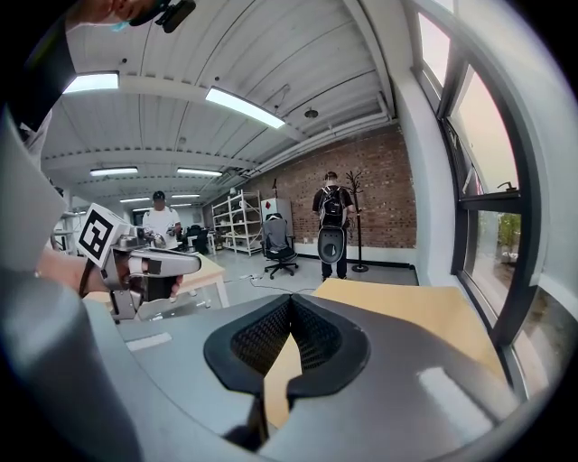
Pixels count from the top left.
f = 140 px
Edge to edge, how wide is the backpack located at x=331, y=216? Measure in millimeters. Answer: 303 millimeters.
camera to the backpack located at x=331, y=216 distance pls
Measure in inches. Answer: 66.9 inches.
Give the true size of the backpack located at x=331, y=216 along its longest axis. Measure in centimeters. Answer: 48.4 centimeters.
